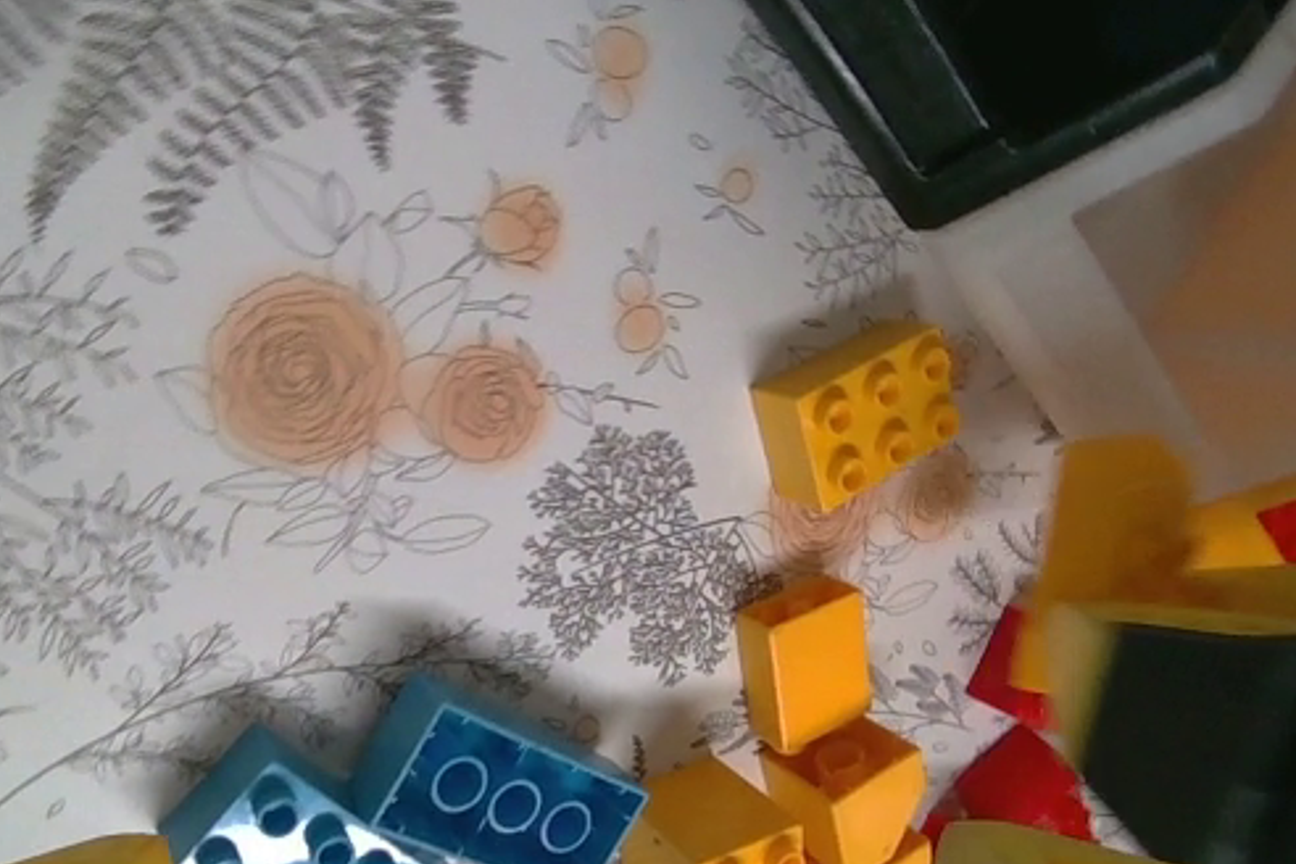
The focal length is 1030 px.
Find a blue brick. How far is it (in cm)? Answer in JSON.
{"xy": [267, 846], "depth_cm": 21.3}
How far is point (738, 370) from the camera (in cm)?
26.0
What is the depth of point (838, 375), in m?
0.252
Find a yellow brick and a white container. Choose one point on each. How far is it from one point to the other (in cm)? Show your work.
Yellow brick: at (862, 406), depth ≈ 25.4 cm
White container: at (1173, 288), depth ≈ 31.8 cm
Offset in the image plane ≈ 12.6 cm
Depth offset = 31.8 - 25.4 = 6.4 cm
Distance = √(offset in the image plane² + depth offset²) = √(12.6² + 6.4²) = 14.1 cm
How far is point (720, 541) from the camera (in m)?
0.270
